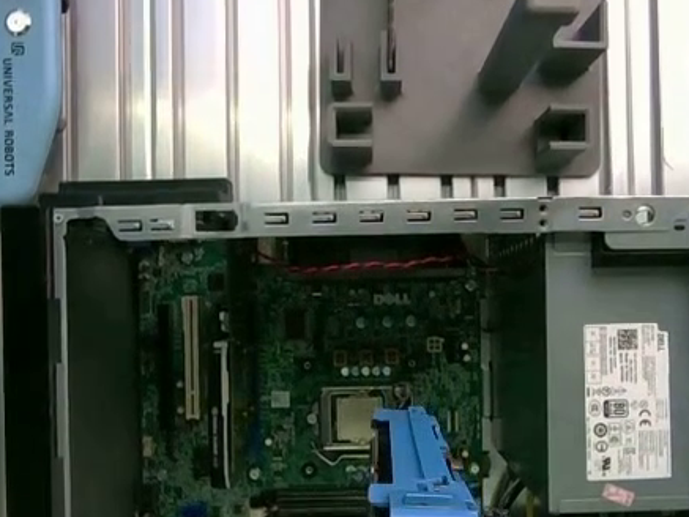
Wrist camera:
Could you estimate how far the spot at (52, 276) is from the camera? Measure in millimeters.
302 mm
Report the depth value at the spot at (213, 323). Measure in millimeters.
444 mm
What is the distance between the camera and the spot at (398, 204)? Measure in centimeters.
29.4 cm
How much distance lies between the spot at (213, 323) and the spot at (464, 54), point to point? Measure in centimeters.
26.7 cm
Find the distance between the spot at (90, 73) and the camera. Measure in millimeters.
480 mm
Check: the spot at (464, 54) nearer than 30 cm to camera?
nope
